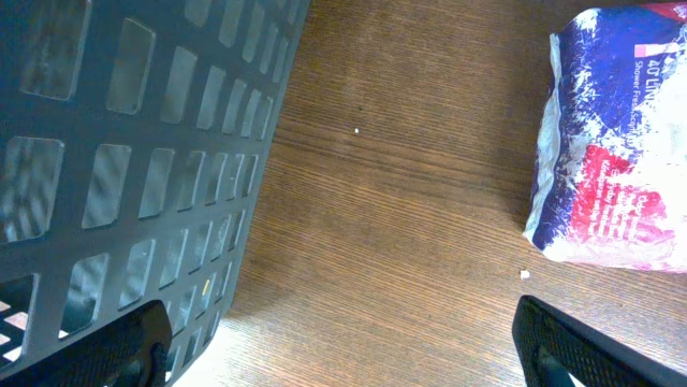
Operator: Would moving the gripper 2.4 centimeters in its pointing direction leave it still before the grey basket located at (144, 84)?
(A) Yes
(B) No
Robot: (A) Yes
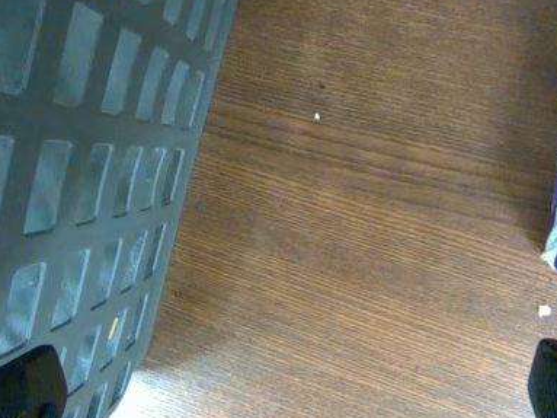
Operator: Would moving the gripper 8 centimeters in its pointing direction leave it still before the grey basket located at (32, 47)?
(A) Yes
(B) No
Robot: (B) No
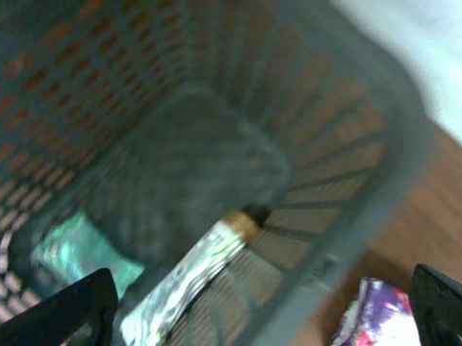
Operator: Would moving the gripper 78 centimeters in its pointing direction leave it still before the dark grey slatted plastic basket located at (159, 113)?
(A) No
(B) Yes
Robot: (A) No
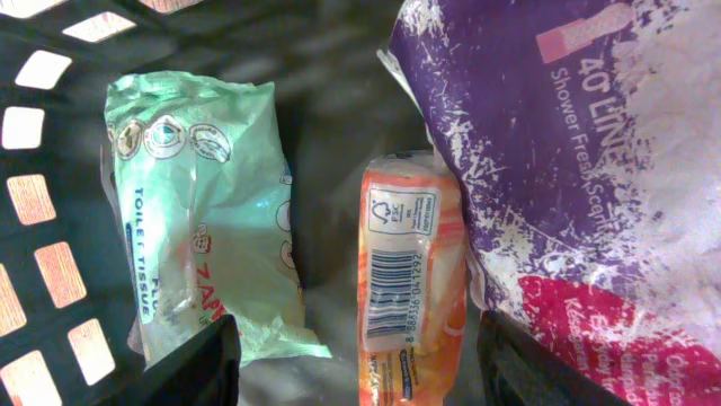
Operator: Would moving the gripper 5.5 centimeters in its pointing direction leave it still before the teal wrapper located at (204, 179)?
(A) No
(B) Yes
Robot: (A) No
